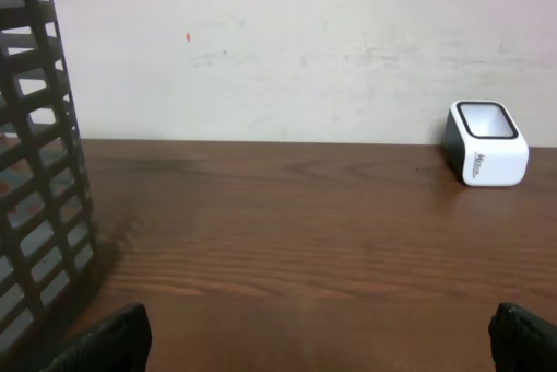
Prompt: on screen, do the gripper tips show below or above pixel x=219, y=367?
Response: Above.

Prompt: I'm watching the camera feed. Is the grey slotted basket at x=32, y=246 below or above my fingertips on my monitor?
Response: Above.

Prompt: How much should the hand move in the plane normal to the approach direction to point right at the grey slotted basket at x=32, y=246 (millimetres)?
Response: 192 millimetres left / 62 millimetres down.

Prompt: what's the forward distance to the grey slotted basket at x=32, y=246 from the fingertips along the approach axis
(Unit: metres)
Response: 0.127 metres.

